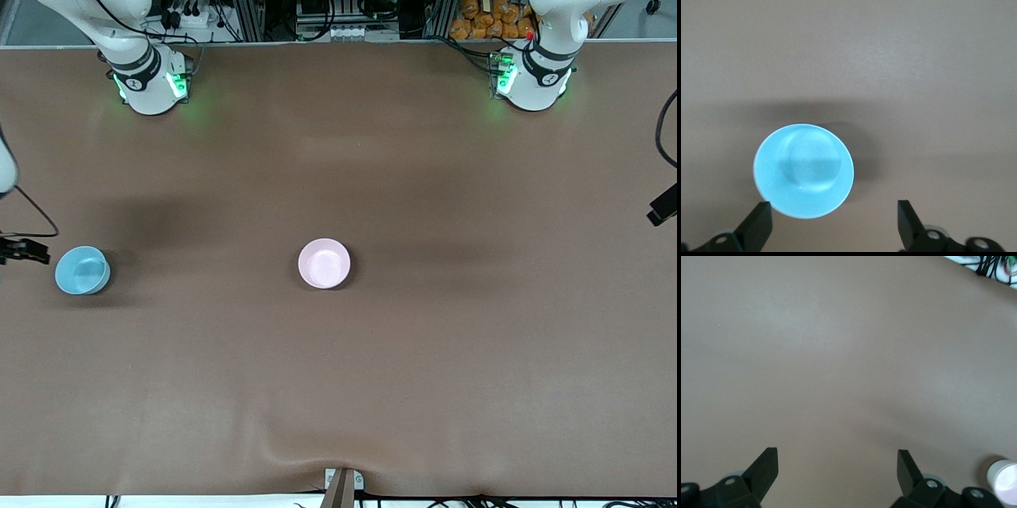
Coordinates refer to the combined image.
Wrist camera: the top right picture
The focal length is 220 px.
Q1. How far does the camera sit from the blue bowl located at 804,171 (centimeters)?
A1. About 31.3 cm from the camera.

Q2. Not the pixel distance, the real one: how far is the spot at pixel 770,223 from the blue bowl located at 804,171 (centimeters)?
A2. It comes to 16.3 cm.

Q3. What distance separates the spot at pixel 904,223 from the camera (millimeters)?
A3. It's roughly 131 mm from the lens.

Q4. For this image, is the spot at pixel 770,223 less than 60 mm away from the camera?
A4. No

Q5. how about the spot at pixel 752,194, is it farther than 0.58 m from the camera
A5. No

